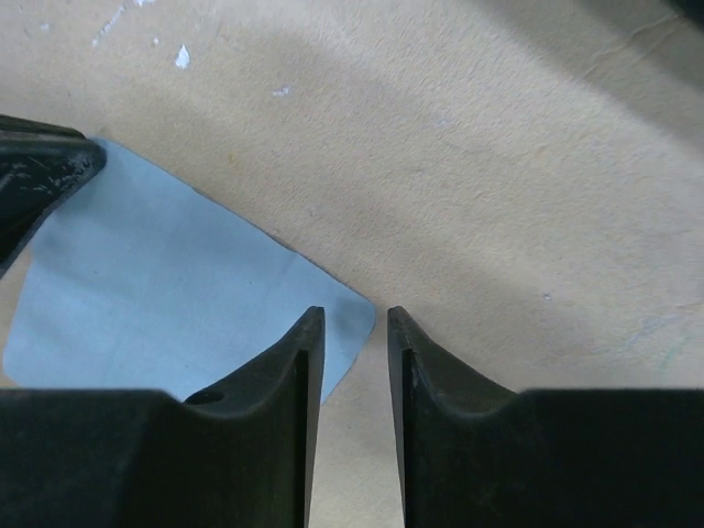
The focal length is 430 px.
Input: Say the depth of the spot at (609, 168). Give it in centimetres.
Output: Approximately 13.7 cm.
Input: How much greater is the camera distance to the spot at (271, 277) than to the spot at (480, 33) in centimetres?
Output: Approximately 3.6 cm.
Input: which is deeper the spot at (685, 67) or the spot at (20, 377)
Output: The spot at (20, 377).
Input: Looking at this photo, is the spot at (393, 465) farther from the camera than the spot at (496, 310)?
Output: Yep.
